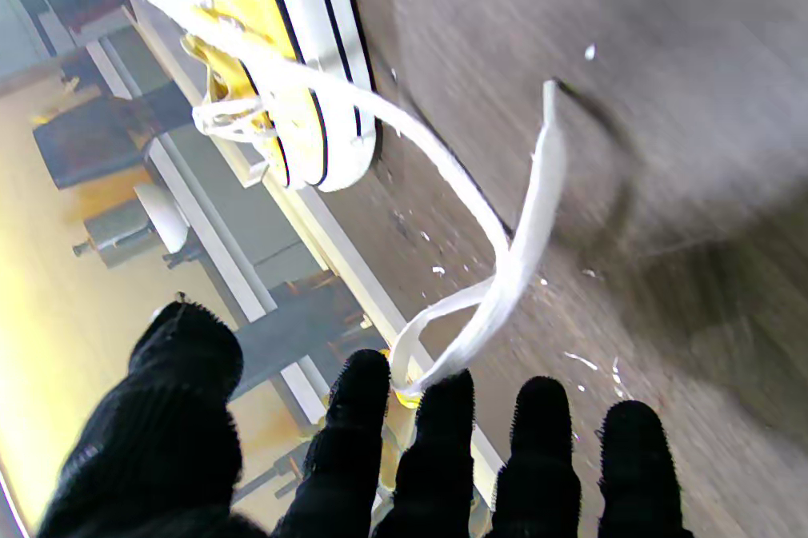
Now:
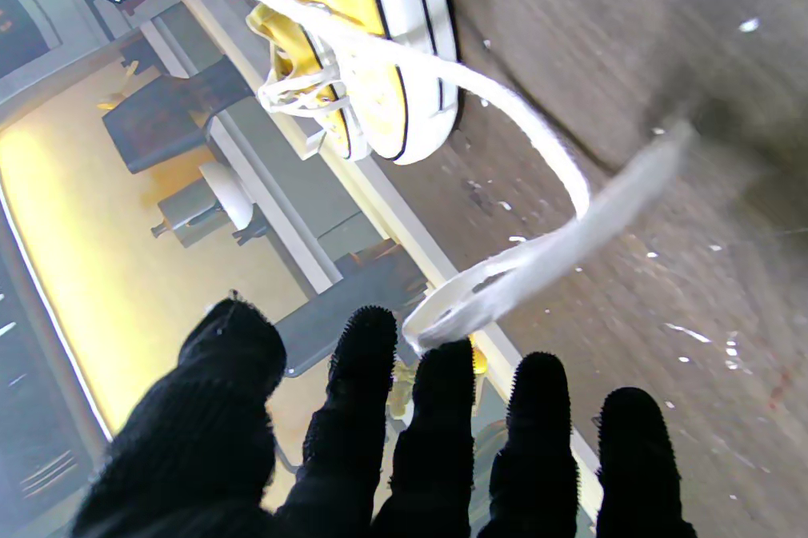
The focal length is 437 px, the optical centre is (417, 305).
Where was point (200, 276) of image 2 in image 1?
[124, 299]
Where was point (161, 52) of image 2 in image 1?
[105, 72]
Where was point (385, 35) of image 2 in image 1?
[297, 59]
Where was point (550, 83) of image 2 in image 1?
[446, 111]
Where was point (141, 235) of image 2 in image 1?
[61, 253]
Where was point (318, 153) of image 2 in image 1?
[260, 182]
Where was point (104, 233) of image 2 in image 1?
[20, 249]
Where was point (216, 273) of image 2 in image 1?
[142, 296]
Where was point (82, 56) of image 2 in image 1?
[19, 67]
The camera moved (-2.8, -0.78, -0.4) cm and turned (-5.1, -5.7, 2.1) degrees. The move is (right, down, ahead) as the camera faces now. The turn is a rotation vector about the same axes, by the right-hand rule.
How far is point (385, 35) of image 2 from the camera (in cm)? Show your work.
Match in image 1: (297, 59)
Lens distortion: small
With the camera's turn undone = (297, 59) rotated by (5.1, 5.7, -2.1) degrees = (328, 16)
Parallax in x = 328 - 385 = -57 px
Pixels from centre = 328 - 417 = -89 px
Depth = (focal length · move right - pixels from centre · move ahead) / parallax = (437 · (-2.8) - (-89) · (-0.4)) / (-57) = (-1223.6 - 35.6) / (-57) = -1259.2 / (-57) = 22.1 cm
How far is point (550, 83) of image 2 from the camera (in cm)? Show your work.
Match in image 1: (446, 111)
Lens distortion: small
With the camera's turn undone = (446, 111) rotated by (5.1, 5.7, -2.1) degrees = (484, 58)
Parallax in x = 484 - 550 = -66 px
Pixels from centre = 484 - 417 = 67 px
Depth = (focal length · move right - pixels from centre · move ahead) / parallax = (437 · (-2.8) - 67 · (-0.4)) / (-66) = (-1223.6 - (-26.8)) / (-66) = -1196.8 / (-66) = 18.1 cm
